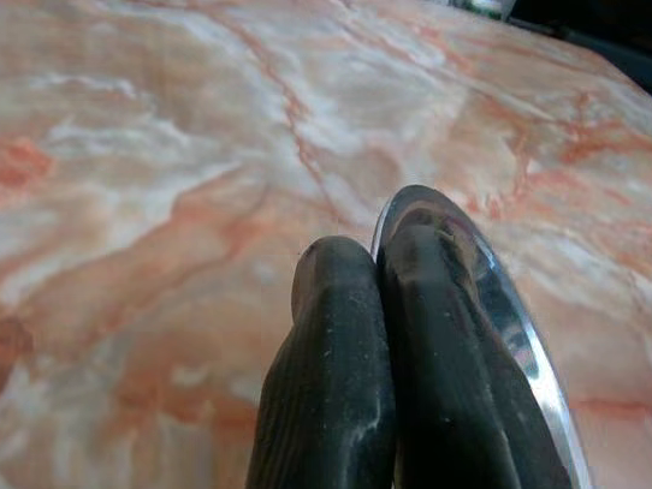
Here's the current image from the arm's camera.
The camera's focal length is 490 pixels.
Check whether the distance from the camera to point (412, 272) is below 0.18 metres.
yes
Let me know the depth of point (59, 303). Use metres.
That's 0.205 metres.
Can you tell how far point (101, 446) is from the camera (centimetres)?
Point (101, 446) sits about 16.9 centimetres away.
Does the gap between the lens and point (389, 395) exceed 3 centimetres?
yes
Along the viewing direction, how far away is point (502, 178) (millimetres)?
Maybe 389 millimetres.
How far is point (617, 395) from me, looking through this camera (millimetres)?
Maybe 244 millimetres.
